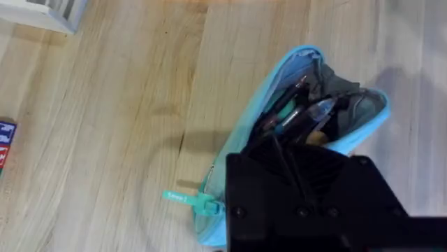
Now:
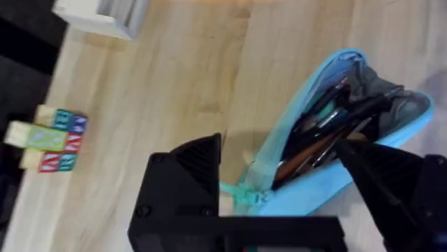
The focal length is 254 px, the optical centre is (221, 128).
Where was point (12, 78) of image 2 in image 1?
out of view
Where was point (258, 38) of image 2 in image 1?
[215, 34]
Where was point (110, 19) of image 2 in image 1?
[45, 8]
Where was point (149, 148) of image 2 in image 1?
[95, 158]
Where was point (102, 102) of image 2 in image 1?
[35, 105]
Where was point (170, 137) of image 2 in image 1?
[120, 143]
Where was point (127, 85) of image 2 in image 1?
[67, 85]
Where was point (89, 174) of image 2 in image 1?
[18, 192]
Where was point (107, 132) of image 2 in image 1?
[41, 141]
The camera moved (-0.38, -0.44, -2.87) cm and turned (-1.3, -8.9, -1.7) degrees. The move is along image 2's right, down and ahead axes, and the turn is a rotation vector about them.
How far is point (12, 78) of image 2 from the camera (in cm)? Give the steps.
In image 1: out of view, so can't triangulate
Depth by eye ≈ 157.9 cm
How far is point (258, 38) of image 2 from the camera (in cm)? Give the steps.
In image 1: (215, 34)
Lens distortion: small
Corrected for the turn = (215, 34) rotated by (1.3, 8.9, 1.7) degrees = (258, 27)
Parallax in y = 27 - 38 = -11 px
Pixels from centre = 27 - 128 = -101 px
Depth = (focal length × move down - pixels from centre × move ahead) / parallax = (254 × (-0.44) - (-101) × (-2.87)) / (-11) = (-111.76 - 289.87) / (-11) = -401.63 / (-11) = 36.5 cm
